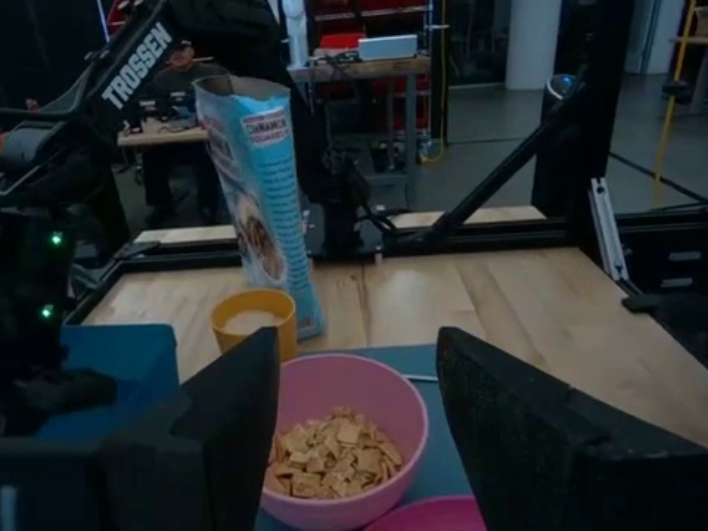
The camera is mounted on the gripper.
Say which is nearer to the lens: the surface at (314,310) or the surface at (438,221). Answer: the surface at (314,310)
I'm trying to tell which is farther from the camera, the surface at (58,31) or the surface at (160,328). Answer: the surface at (58,31)
what is distance between the surface at (58,31) and the surface at (701,379) Answer: 461 centimetres
Tell me if the surface at (130,360) is farther away than the surface at (545,276). Answer yes or no. Answer: no
How far from the camera would you say the surface at (701,379) is? Answer: 48 centimetres
If you measured straight from the surface at (130,360) to the surface at (545,276) with a ruler, what would you get? Answer: 54 centimetres
How much distance lies between the surface at (438,221) and the surface at (314,310), point to point? Answer: 31 centimetres
